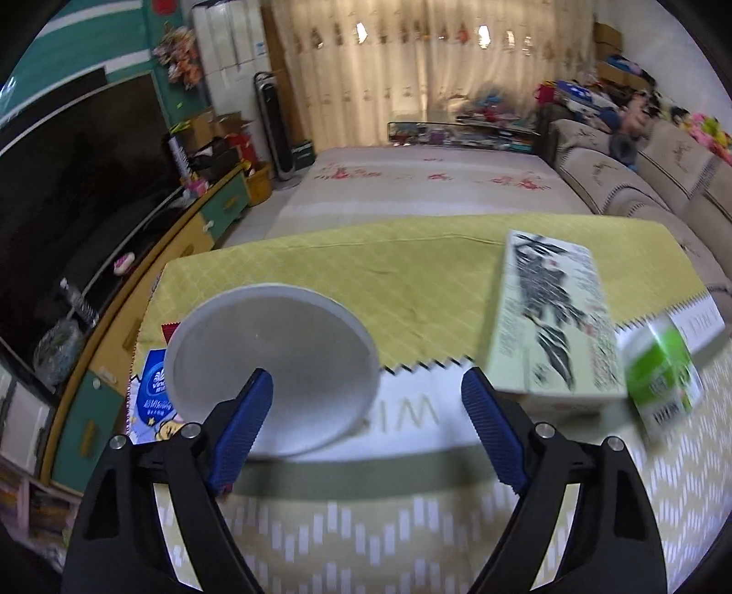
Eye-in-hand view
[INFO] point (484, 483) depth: 4.3 inches.
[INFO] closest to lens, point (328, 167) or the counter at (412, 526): The counter at (412, 526).
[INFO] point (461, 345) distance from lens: 6.4 inches.
